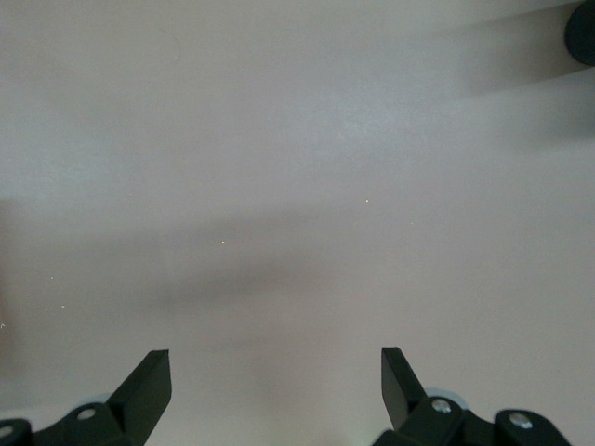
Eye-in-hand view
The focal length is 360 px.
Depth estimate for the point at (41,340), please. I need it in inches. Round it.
25 inches.

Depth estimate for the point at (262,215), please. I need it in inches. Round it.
23 inches.

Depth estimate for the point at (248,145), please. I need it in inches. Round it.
22 inches.

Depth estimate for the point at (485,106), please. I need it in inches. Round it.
21 inches.

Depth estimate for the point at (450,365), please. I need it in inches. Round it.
24 inches.

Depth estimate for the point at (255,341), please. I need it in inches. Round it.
25 inches.

